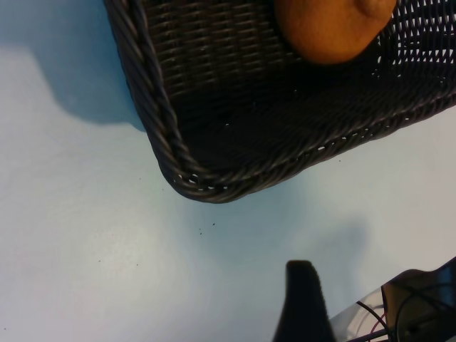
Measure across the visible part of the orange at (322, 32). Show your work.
True size ≈ 5.9 cm
Endpoints: (282, 32), (379, 32)
Size in the image = 379 - 282 = 97 px
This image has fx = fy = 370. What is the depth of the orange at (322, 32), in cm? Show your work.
Depth = focal length × true size / size in the image = 370 × 5.9 / 97 = 22.5 cm
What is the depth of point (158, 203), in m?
0.230
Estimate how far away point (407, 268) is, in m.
0.355
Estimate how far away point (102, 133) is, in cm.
20.7
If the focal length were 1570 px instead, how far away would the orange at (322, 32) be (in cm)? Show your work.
Depth = focal length × true size / size in the image = 1570 × 5.9 / 97 = 95.5 cm
